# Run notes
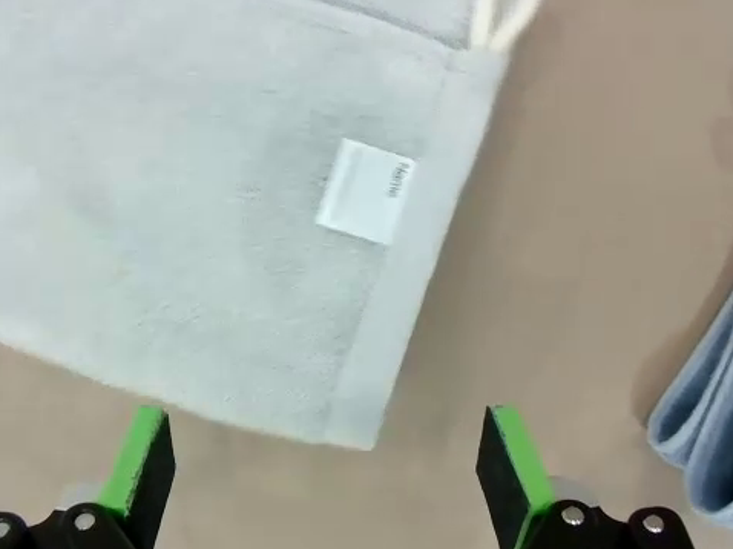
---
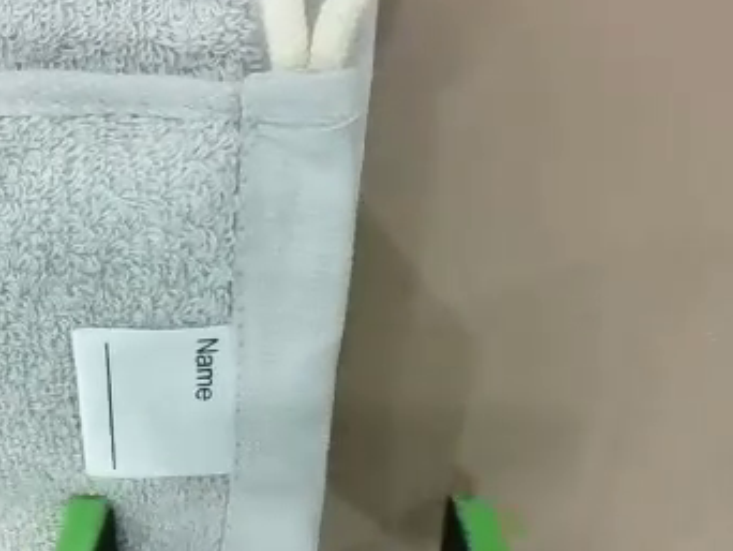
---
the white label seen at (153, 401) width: 1.1 inches
